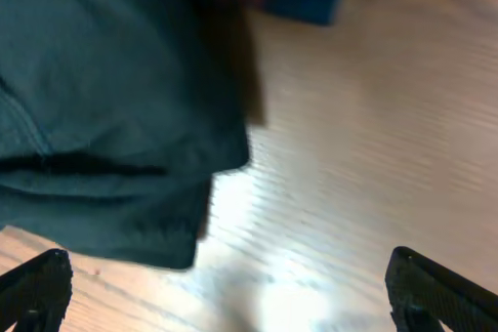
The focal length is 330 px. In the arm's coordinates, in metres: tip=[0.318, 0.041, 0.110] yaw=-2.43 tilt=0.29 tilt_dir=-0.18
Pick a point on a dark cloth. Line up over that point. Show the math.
Dark cloth: pixel (68, 120)
Spot straight below the gripper: (256, 158)
Error right in the image ≈ -0.098 m
Error up in the image ≈ 0.028 m
Image right, in the arm's axes = (cos(yaw), sin(yaw)) = (cos(-2.43), sin(-2.43)) = (-0.757, -0.653)
Image up, in the arm's axes = (-sin(yaw), cos(yaw)) = (0.653, -0.757)
Move = error right × image right + error up × image up = -0.098 × (-0.757, -0.653) + 0.028 × (0.653, -0.757) = (0.092, 0.043) m
Target = tip + move = (0.318, 0.041) + (0.092, 0.043) = (0.410, 0.084) m
Length of the move = √(0.092² + 0.043²) = 0.102 m
Lined up before the move (within 0.02 m)? 0.102 ≥ 0.02, so no
